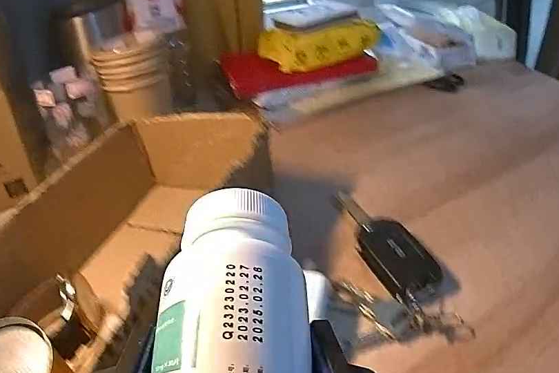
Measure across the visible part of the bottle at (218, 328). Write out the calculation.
Real size ≈ 3.7 cm
Endpoints: (157, 328), (308, 328)
Apparent size = 308 - 157 = 151 px
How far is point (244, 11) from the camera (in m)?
0.499
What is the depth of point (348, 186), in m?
0.335
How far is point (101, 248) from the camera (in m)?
0.316
